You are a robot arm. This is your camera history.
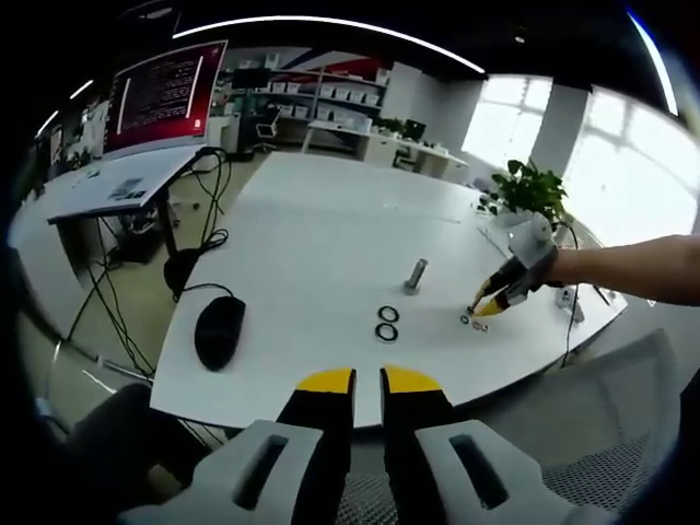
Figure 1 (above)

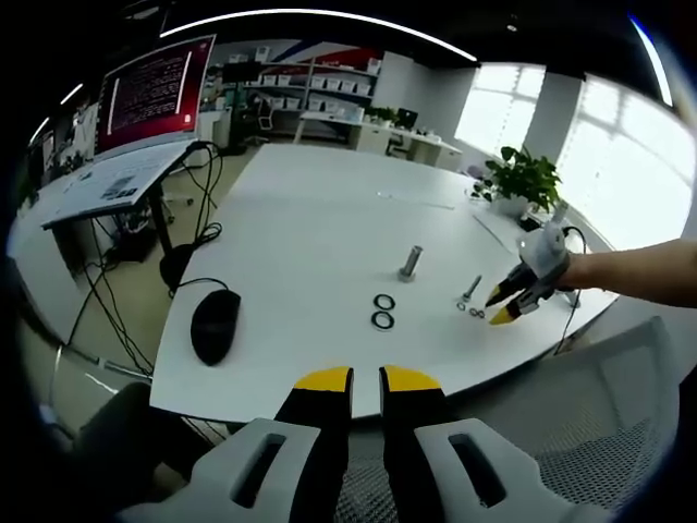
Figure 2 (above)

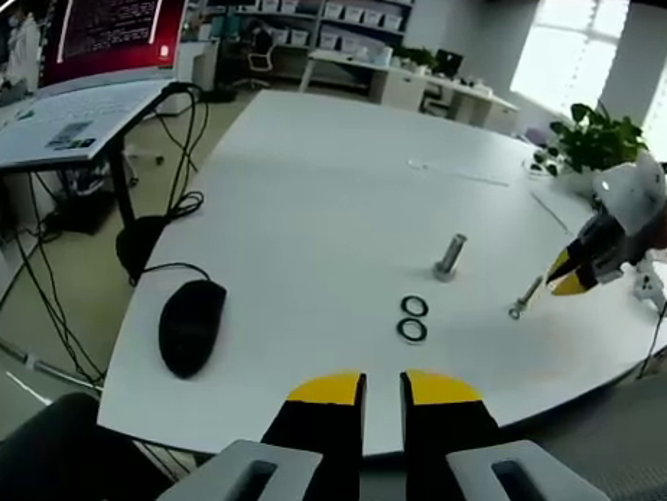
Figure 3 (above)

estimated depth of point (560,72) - 257.4 centimetres
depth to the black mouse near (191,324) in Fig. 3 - 26.2 centimetres
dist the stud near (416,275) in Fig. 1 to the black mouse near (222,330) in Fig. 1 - 31.7 centimetres
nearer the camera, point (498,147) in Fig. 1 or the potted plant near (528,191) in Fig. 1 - the potted plant near (528,191) in Fig. 1
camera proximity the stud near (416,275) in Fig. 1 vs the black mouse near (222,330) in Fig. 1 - the black mouse
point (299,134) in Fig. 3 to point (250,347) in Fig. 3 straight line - 58.2 centimetres
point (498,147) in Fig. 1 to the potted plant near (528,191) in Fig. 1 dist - 323.2 centimetres
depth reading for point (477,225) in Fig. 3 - 52.6 centimetres
